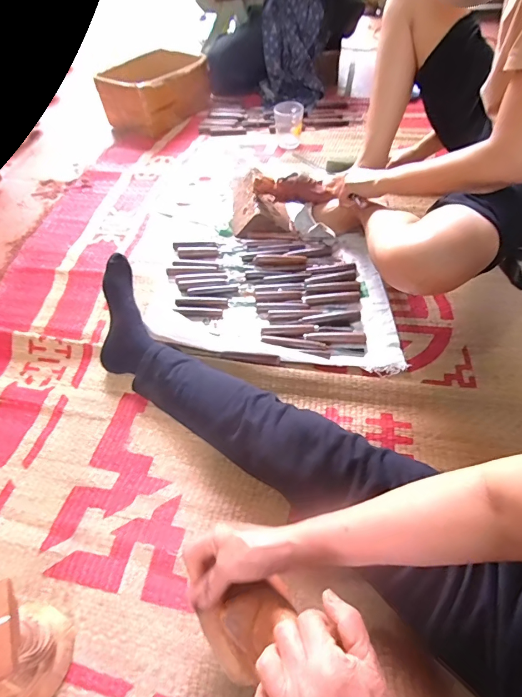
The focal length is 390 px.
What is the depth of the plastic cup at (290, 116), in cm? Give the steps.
Endpoints: (294, 101), (294, 135)
True span ~ 10.5 cm
Apparent span = 135 - 101 = 34 px
Distance = focal length * true span / apparent span = 390 * 10.5 / 34 = 120.4 cm
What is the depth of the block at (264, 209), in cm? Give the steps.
Endpoints: (255, 168), (255, 234)
True span ~ 16.5 cm
Apparent span = 234 - 168 = 66 px
Distance = focal length * true span / apparent span = 390 * 16.5 / 66 = 97.5 cm
